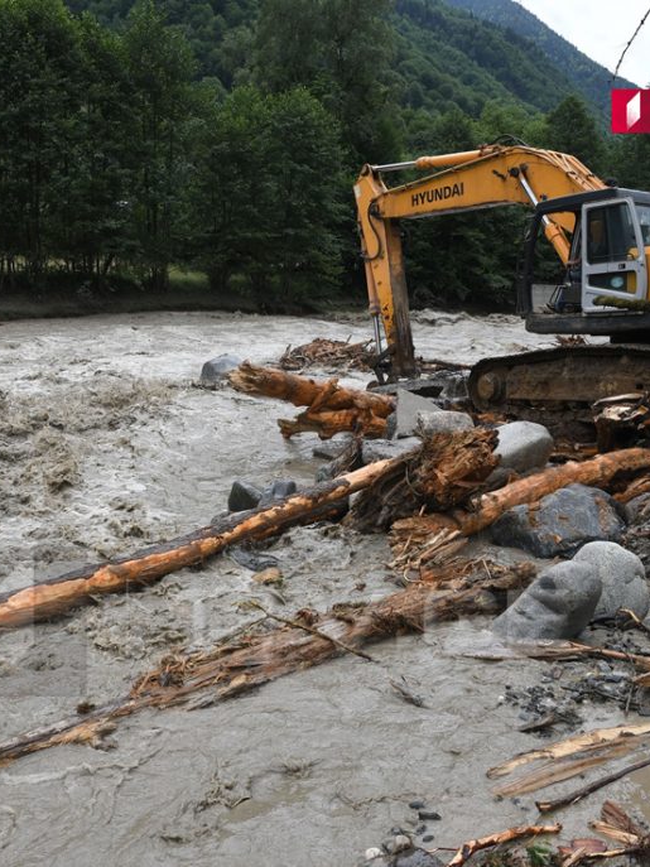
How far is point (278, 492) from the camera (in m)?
7.805
